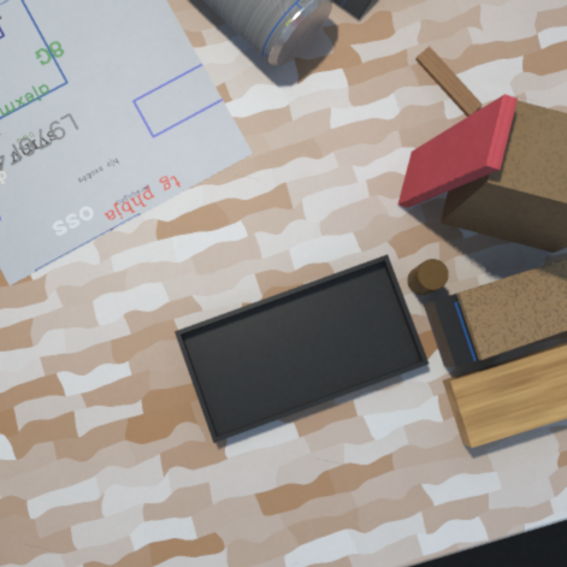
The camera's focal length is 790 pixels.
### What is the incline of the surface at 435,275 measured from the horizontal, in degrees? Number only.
0

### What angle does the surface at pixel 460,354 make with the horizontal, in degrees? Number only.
1

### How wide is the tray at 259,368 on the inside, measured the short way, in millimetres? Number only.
79

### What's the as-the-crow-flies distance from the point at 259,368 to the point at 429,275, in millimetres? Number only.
143

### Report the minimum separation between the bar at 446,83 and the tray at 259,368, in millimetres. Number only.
126

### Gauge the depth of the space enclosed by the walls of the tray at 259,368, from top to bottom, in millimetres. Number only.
13

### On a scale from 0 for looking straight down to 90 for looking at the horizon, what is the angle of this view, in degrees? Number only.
6

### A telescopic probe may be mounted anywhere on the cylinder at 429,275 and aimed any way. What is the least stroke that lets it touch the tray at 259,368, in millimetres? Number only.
9

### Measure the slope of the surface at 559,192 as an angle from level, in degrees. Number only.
0

